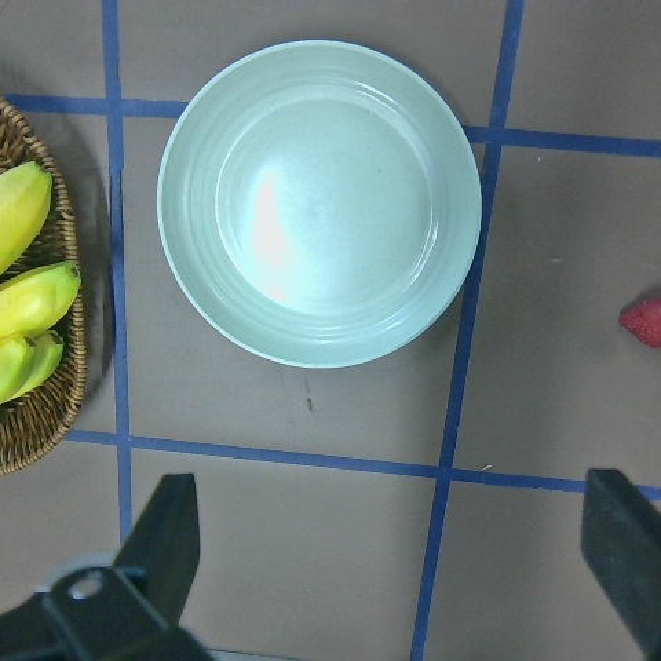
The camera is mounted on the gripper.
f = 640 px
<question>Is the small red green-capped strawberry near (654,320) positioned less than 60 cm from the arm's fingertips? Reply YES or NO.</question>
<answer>YES.</answer>
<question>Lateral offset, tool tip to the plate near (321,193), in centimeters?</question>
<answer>3.1 cm left.</answer>
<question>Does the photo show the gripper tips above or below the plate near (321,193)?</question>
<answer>Below.</answer>
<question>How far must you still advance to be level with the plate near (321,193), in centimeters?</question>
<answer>Approximately 26.9 cm.</answer>
